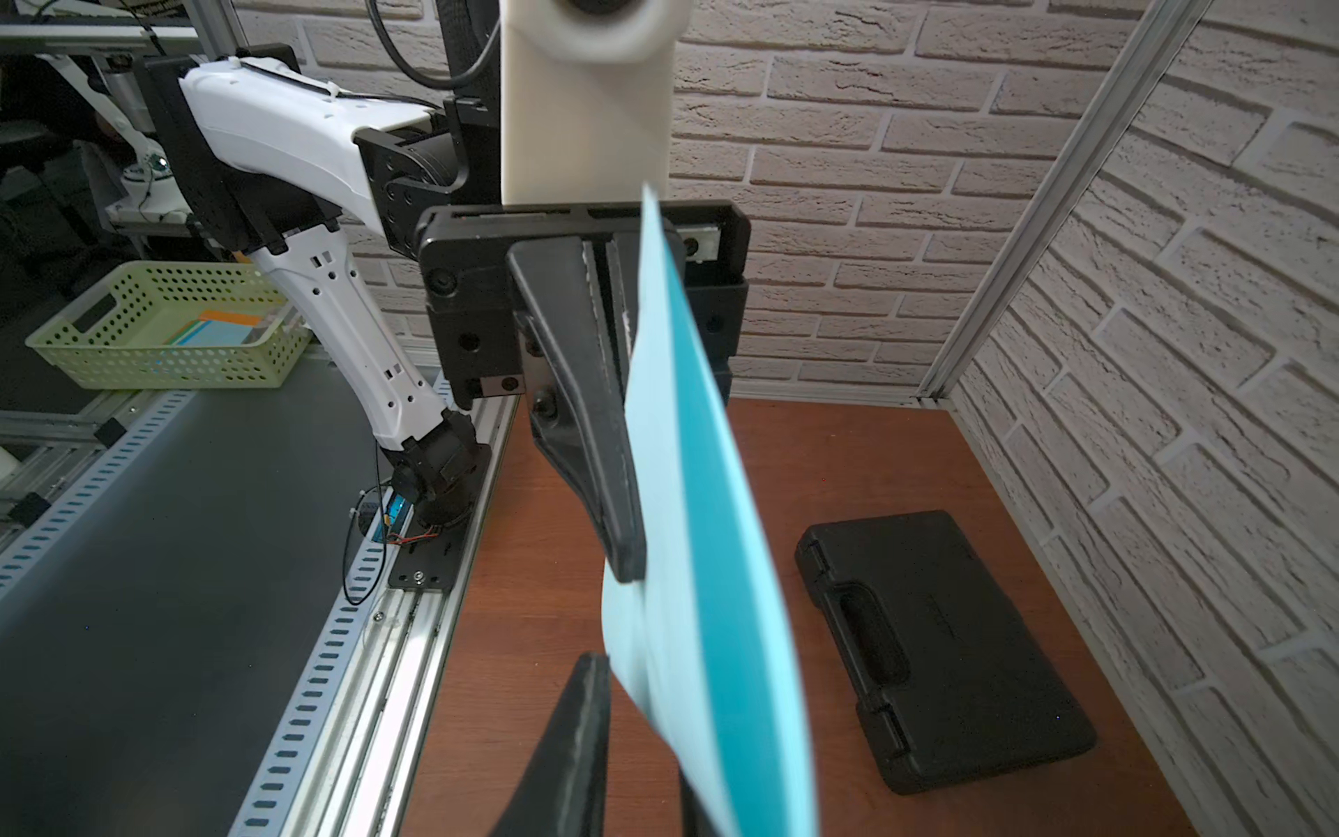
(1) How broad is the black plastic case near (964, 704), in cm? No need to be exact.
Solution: Best guess: 19 cm.
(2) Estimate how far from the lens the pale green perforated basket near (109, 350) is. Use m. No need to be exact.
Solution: The pale green perforated basket near (109, 350) sits about 0.65 m away.
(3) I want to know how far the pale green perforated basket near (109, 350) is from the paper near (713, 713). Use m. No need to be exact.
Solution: Just about 0.97 m.
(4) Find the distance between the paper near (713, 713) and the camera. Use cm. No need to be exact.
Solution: Approximately 6 cm.
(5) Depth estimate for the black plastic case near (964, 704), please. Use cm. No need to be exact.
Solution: I'd estimate 42 cm.
